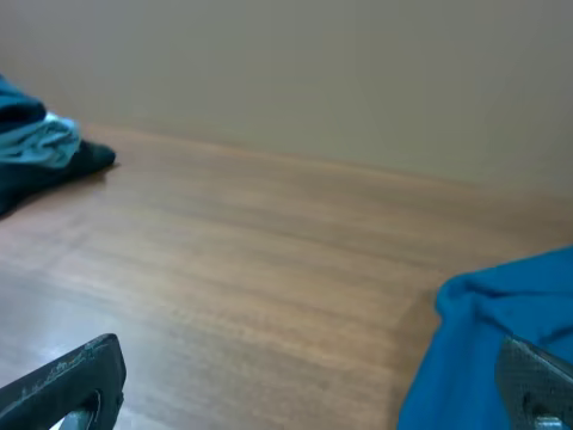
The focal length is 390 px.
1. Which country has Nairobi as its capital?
Nairobi is the capital of Kenya.
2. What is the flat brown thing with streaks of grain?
It is a wooden surface, like a tabletop.
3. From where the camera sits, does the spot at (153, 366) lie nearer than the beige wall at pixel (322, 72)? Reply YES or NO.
YES
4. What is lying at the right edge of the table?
It is a piece of blue fabric.
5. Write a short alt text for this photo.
A gripper's dark fingers reach over a wooden surface with fabric on either side.
